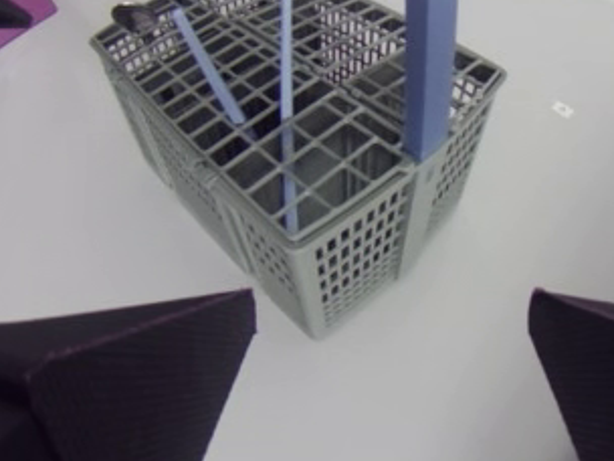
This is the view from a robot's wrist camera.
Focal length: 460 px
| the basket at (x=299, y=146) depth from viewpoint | 7.7 inches. |
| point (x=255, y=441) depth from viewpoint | 9.5 inches. |
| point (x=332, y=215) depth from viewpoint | 6.7 inches. |
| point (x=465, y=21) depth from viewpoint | 17.2 inches. |
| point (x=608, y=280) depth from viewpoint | 10.5 inches. |
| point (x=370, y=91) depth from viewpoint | 8.3 inches. |
